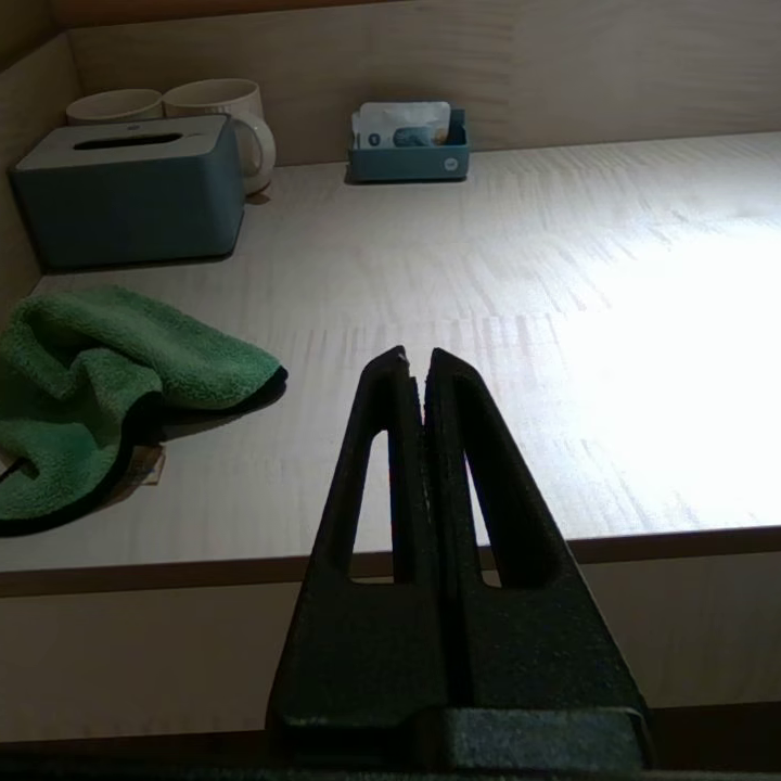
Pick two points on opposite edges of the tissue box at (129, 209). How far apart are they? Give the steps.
True size ≈ 11.9 cm
Endpoints: (121, 123), (134, 263)
Size in pixels = √((134 - 121)² + (263 - 123)²) = 141 px
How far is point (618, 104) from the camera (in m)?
0.713
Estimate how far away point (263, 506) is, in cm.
36.4
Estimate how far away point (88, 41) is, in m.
0.665
